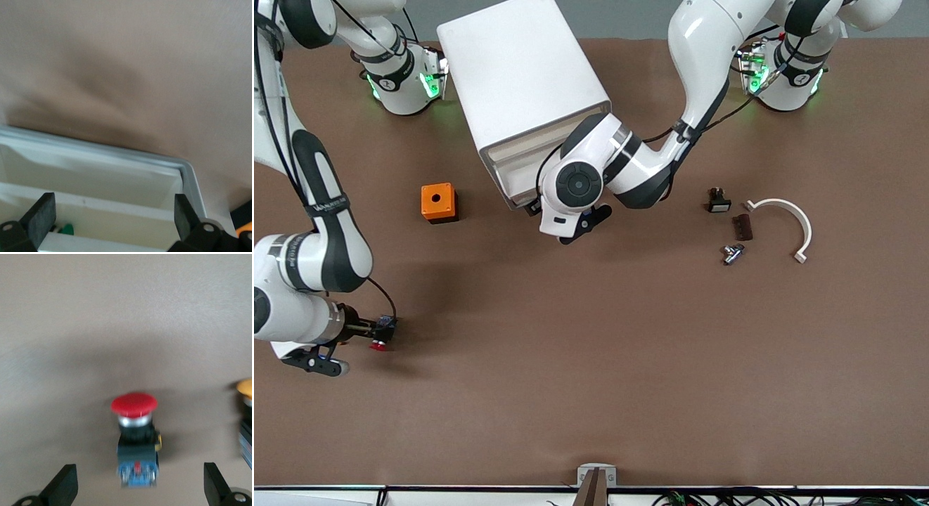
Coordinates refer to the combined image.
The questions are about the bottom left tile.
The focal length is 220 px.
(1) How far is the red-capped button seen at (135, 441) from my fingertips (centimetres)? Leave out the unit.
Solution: 2.7
